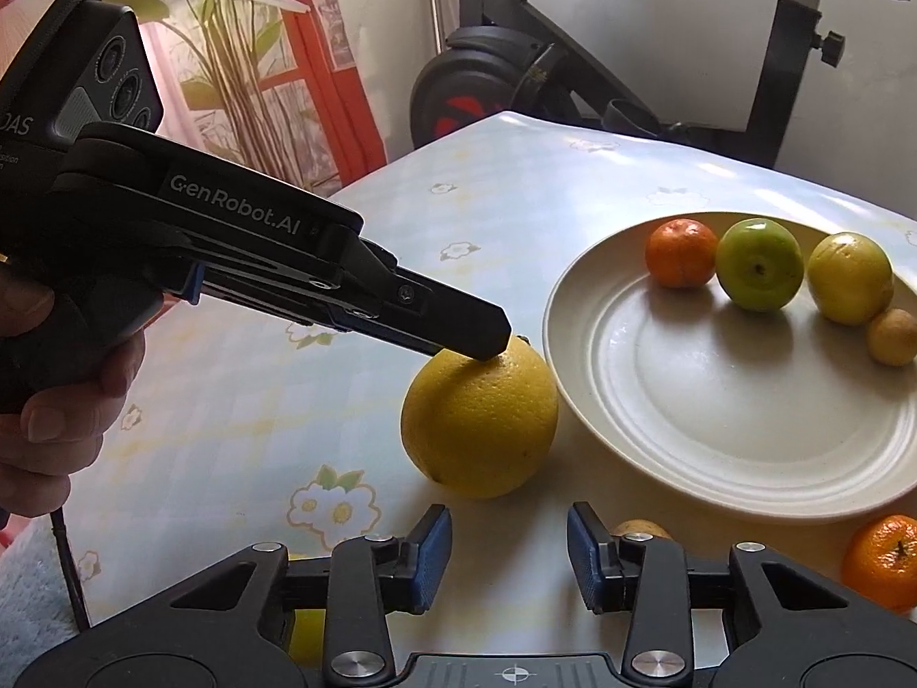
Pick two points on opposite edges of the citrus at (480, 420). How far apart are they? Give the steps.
True span ≈ 5.5 cm
Opposite edges: (401, 439), (558, 403)
Apparent span = √((558 − 401)² + (439 − 403)²) = 161 px
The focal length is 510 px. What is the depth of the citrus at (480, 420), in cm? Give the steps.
Depth = focal length × true span ÷ apparent span = 510 × 5.5 ÷ 161 = 17.4 cm
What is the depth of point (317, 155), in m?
0.723
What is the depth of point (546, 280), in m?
0.292
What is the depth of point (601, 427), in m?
0.194
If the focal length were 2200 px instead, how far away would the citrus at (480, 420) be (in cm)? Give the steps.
Depth = focal length × true span ÷ apparent span = 2200 × 5.5 ÷ 161 = 75.2 cm
